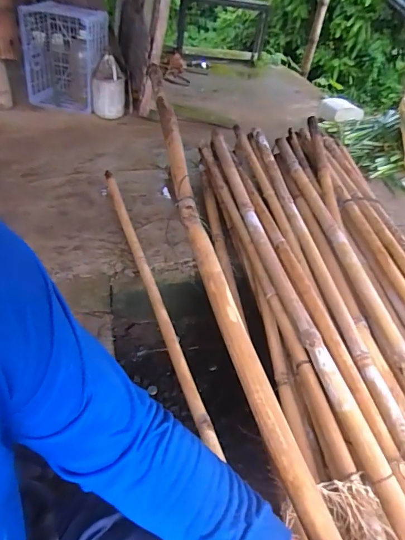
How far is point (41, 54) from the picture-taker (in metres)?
1.724

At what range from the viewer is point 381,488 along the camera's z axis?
57.5 centimetres

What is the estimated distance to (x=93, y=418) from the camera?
0.314m

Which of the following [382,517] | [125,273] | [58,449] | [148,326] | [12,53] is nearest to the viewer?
[58,449]

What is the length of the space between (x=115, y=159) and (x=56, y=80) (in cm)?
74.7

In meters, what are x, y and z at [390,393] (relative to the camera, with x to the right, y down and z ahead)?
(0.344, 0.225, 0.706)

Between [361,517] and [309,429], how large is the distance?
18.6 cm

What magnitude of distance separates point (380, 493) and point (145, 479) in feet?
1.340

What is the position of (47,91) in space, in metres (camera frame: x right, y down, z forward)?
(-0.748, -0.861, 1.860)

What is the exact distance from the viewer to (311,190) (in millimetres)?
1149

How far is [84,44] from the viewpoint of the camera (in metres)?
1.726

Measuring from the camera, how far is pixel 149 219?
121.8 centimetres

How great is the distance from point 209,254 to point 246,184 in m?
0.562

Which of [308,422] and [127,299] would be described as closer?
[308,422]

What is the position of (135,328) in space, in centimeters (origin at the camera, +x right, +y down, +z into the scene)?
(-20.2, 17.6, 117.0)

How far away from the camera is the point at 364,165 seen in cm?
167.8

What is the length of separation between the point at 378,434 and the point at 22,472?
548 mm

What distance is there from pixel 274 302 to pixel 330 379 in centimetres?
21.8

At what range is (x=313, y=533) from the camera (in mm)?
401

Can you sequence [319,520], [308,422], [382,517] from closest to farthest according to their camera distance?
[319,520], [382,517], [308,422]

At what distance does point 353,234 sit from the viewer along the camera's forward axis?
3.474 ft

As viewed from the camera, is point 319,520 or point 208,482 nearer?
point 208,482

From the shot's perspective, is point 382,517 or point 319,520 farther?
point 382,517
